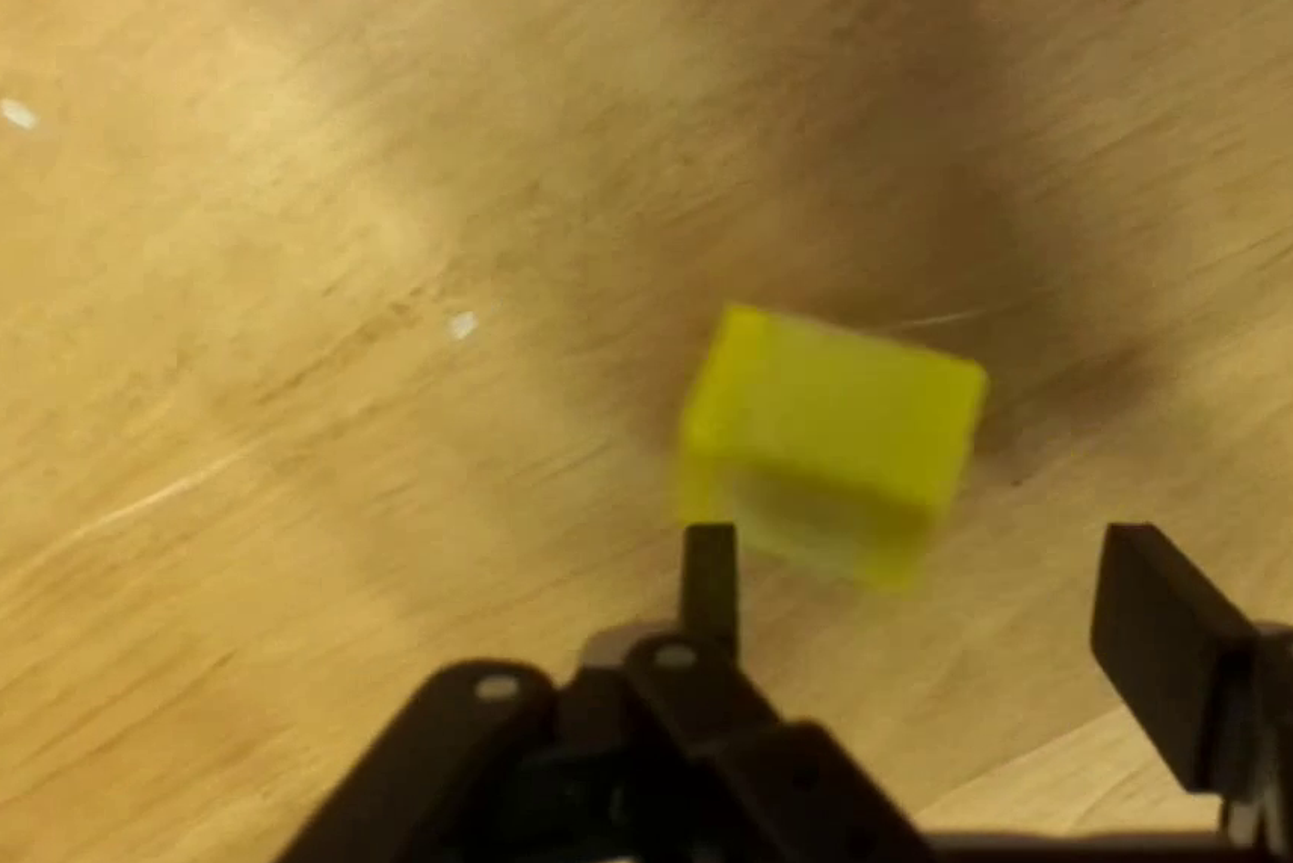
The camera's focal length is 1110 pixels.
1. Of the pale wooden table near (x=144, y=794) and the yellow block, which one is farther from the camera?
pale wooden table
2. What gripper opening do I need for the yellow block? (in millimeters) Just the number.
45
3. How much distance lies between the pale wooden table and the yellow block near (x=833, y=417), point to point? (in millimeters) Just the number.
177
